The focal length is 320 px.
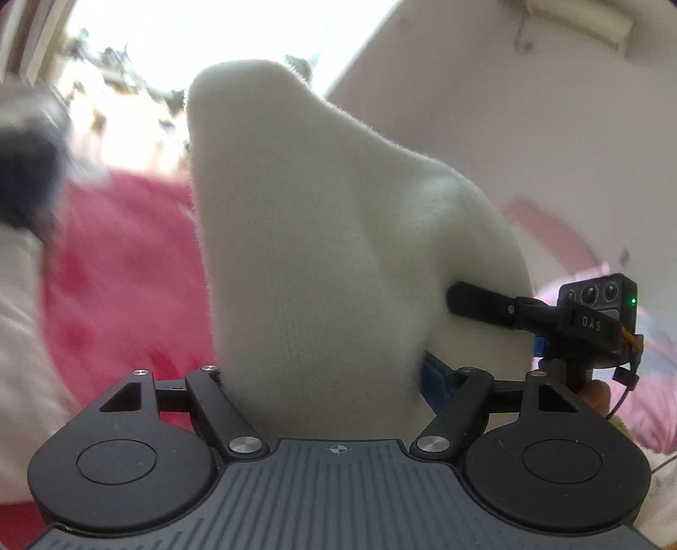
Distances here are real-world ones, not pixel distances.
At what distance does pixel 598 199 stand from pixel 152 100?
3.421 meters

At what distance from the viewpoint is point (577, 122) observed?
1127mm

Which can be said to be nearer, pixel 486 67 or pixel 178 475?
pixel 178 475

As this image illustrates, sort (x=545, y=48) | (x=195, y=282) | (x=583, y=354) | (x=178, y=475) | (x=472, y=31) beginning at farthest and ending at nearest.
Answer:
(x=472, y=31)
(x=545, y=48)
(x=195, y=282)
(x=583, y=354)
(x=178, y=475)

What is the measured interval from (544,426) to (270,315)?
0.081 meters

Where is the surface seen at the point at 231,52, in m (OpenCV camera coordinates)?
(-1.038, -2.150, 2.309)

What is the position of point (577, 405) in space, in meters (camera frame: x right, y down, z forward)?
(0.066, 0.035, 0.064)

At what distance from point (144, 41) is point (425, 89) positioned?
250.7 cm

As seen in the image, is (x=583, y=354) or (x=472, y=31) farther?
(x=472, y=31)

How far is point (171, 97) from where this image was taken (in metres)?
1.707

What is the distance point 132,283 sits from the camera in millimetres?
382

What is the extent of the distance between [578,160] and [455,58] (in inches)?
38.95

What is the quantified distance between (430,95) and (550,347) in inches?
77.54

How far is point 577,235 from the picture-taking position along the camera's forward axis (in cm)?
117.3

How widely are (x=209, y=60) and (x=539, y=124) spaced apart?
2788mm

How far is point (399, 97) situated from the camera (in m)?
1.646

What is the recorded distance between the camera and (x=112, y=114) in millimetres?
1630

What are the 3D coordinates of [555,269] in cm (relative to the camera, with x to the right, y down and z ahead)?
(101.1, -4.5, 124.1)

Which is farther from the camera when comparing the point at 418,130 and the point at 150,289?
the point at 418,130

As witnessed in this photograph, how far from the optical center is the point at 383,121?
1.725 meters

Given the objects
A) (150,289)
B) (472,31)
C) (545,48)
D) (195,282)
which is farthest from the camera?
(472,31)

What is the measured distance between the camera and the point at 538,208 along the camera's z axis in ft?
4.381

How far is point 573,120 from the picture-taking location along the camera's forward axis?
1.140m
